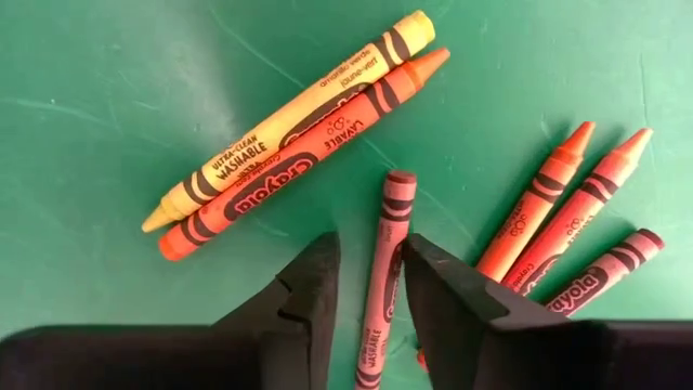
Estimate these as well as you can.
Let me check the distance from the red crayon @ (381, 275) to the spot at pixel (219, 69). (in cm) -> around 7.3 cm
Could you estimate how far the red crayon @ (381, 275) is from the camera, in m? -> around 0.106 m
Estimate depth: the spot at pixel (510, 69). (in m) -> around 0.098 m
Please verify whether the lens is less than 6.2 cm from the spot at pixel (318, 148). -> nope
